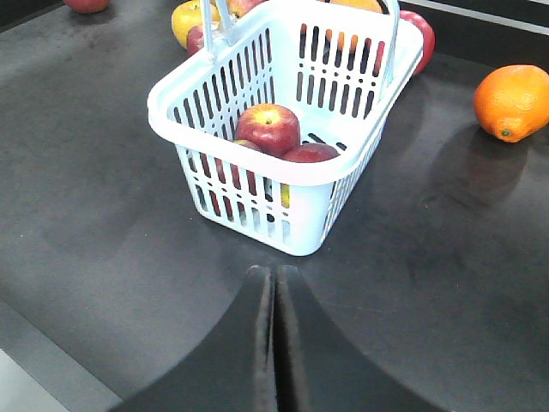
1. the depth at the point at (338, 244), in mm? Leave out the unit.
447
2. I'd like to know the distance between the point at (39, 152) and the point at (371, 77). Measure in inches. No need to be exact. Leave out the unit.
17
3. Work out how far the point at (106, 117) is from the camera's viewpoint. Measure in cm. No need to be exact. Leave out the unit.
60
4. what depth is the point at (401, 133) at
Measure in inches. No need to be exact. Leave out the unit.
22
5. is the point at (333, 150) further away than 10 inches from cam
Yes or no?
yes
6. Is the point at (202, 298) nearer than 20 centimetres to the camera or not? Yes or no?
no
